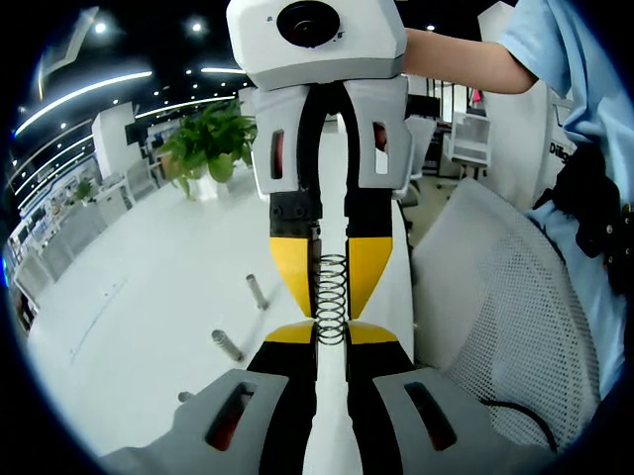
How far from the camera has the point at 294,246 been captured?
10.0cm

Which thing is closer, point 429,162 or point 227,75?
point 429,162

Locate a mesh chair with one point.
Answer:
(495, 298)

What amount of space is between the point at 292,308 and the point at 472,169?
114.01 inches

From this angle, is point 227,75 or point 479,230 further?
point 227,75

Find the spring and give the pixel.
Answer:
[332, 298]

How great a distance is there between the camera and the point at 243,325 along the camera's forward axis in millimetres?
240

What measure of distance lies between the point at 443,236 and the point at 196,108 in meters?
6.507

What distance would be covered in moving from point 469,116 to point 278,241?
2251mm

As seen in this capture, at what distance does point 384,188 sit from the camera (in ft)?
0.304

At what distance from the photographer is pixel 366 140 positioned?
0.298ft

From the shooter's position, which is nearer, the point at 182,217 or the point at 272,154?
the point at 272,154

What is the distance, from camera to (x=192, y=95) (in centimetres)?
391.3

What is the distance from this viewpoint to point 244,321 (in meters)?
0.245

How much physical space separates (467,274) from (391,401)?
8.99 inches

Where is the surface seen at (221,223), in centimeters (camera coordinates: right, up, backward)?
(-25.9, 1.8, -47.5)

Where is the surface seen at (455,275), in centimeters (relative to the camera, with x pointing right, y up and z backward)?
(16.6, -5.8, -23.0)

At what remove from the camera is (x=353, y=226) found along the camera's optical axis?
0.096 meters

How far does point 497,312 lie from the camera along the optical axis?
15.4 centimetres
